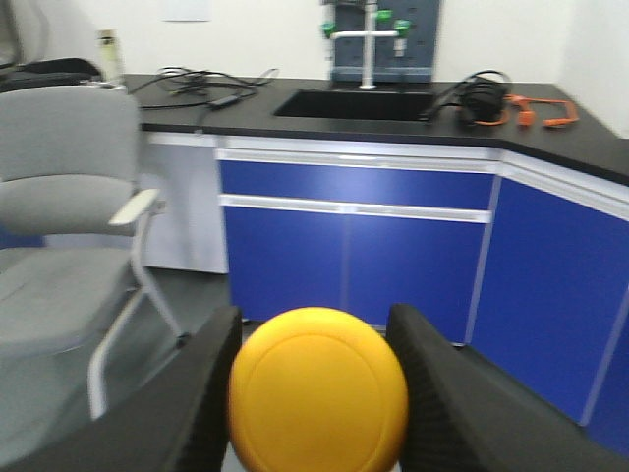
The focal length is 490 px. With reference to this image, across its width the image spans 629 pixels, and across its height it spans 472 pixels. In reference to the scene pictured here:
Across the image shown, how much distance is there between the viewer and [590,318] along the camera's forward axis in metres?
1.172

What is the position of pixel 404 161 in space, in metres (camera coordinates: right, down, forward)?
(0.246, -0.159, 1.325)

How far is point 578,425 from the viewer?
128.5 cm

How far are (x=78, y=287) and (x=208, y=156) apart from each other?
0.660 m

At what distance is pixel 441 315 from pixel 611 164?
673 mm

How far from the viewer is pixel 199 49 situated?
193.1cm

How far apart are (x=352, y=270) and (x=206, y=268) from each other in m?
0.729

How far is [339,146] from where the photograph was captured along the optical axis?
134.0cm

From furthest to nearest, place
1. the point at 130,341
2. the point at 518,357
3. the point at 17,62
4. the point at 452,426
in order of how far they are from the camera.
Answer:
the point at 17,62 → the point at 130,341 → the point at 518,357 → the point at 452,426

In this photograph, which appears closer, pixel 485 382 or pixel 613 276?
pixel 485 382

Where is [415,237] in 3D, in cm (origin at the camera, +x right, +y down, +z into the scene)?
(29.6, 5.1, 142.3)

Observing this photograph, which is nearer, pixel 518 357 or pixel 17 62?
pixel 518 357

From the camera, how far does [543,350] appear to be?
1.320m

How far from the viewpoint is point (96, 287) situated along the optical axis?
1.263m

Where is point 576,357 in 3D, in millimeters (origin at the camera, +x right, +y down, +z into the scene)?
(660, 346, 1233)

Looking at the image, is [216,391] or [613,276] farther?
[613,276]

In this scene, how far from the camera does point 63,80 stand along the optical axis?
143.5 centimetres

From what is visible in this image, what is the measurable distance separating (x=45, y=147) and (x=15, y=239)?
1.358ft

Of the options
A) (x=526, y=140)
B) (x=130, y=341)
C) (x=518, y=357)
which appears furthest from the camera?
(x=130, y=341)

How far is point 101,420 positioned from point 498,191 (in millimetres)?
1345

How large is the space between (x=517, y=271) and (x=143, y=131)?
1130mm

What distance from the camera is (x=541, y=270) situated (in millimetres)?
1256

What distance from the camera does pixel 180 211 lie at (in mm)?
1872
